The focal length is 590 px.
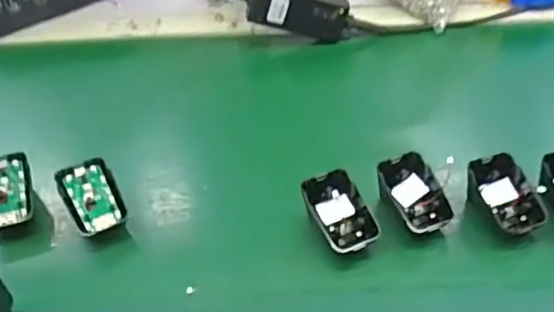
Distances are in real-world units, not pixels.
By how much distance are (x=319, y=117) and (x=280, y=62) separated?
8.7 centimetres

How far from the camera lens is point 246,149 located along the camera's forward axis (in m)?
0.800

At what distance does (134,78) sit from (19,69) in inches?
6.10

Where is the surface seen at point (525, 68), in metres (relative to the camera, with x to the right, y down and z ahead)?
(0.353, -0.125, 0.825)

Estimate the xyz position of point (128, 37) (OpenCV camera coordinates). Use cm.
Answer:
(-18.7, -15.0, 75.7)

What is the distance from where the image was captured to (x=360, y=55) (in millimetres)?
744

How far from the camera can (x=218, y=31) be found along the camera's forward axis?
0.754m

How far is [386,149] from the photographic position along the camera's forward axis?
2.583 ft

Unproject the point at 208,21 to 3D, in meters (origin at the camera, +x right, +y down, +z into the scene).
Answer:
(-0.087, -0.173, 0.763)

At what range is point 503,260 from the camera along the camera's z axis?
465mm

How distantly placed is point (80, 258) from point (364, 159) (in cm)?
41.1

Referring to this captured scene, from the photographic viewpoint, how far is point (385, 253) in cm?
47.3

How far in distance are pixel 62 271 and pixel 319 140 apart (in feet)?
1.269

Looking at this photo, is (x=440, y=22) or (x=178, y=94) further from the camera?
(x=178, y=94)

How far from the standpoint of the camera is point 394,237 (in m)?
0.485

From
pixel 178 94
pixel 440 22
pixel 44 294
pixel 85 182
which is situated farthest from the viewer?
pixel 178 94

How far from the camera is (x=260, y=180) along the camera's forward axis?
80.8cm

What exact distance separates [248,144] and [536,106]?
42.5 cm

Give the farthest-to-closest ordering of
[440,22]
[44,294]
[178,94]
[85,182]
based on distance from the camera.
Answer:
[178,94]
[440,22]
[85,182]
[44,294]

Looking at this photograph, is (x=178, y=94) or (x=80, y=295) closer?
(x=80, y=295)

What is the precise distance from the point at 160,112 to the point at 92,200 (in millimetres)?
337

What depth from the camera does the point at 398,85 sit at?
2.492ft

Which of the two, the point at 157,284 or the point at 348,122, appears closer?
the point at 157,284
